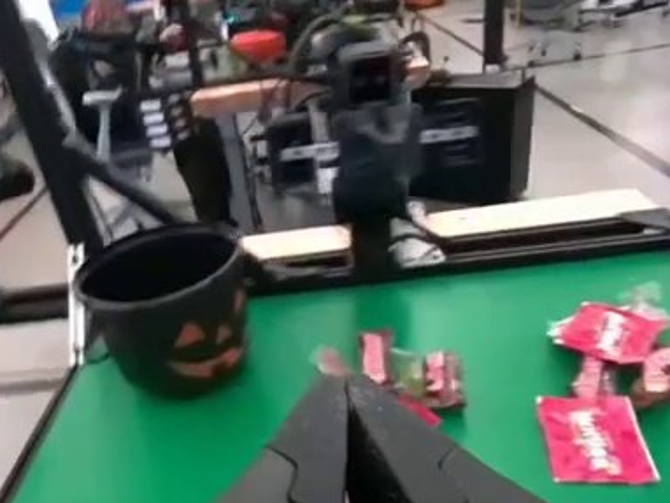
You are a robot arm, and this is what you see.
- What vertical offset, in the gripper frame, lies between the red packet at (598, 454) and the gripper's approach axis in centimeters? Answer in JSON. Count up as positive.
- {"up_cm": -20.6}
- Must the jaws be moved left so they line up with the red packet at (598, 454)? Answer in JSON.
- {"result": false}
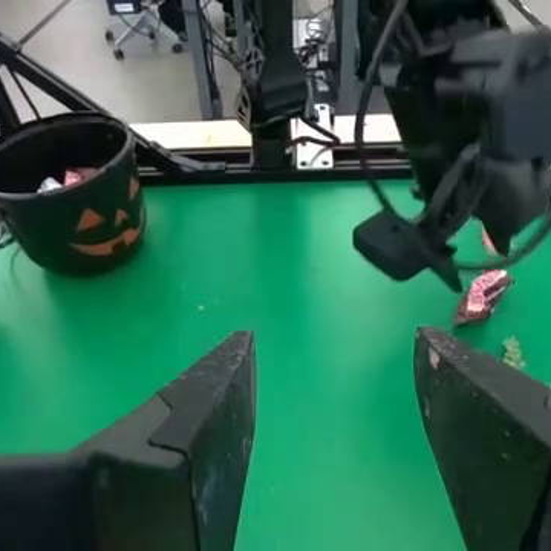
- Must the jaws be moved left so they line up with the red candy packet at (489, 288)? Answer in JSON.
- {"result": false}
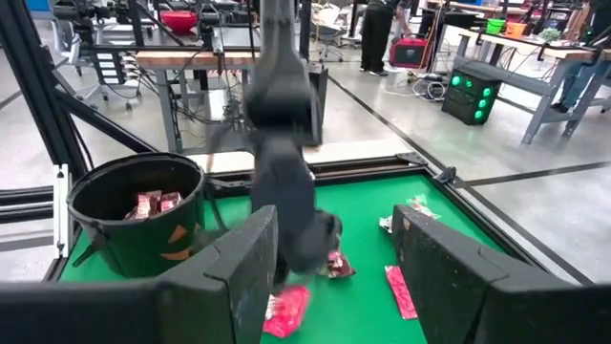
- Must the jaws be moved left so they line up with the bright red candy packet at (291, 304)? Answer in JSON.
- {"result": true}
